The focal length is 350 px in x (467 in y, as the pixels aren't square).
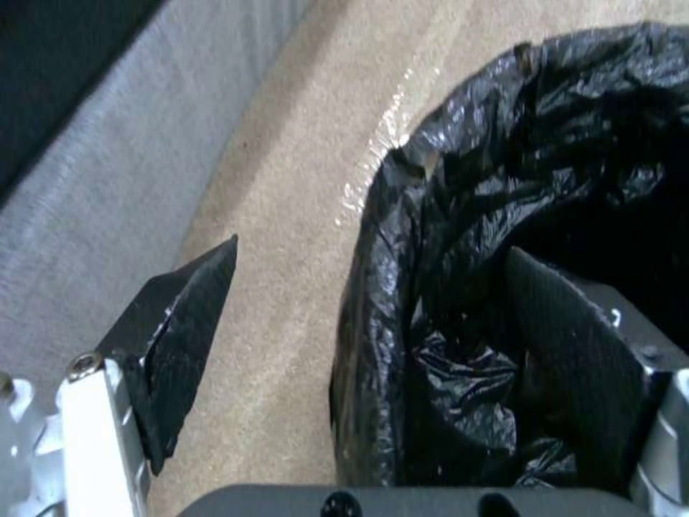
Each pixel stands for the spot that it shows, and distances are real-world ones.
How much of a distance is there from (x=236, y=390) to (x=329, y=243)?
0.163 meters

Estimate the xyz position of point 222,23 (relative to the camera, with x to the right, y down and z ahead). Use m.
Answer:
(-0.126, -0.179, 0.356)

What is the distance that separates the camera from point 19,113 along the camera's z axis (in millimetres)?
195

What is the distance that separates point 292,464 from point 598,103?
13.37 inches

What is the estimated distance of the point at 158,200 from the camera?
1.143ft

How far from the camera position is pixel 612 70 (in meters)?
0.165

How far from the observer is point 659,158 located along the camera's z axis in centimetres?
18.3

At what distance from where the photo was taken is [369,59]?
50.5 centimetres

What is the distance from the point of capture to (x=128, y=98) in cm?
27.2

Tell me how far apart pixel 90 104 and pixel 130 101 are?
3.8 centimetres

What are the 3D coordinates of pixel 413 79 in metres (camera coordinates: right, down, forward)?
(0.097, -0.188, 0.498)

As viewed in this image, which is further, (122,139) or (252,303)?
(252,303)

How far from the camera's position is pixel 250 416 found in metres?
0.371

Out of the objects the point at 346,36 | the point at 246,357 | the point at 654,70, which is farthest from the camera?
the point at 346,36

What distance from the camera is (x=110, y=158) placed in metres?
0.272

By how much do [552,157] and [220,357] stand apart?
34.3 centimetres

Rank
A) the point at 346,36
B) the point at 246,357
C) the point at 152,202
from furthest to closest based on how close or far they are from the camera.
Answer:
the point at 346,36 → the point at 246,357 → the point at 152,202

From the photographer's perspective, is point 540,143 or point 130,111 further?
point 130,111

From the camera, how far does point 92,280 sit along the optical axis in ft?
0.957

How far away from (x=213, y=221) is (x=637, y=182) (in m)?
0.401

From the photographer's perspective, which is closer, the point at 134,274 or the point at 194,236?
the point at 134,274

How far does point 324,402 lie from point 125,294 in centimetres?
21.6

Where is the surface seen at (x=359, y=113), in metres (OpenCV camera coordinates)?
(0.020, -0.147, 0.479)
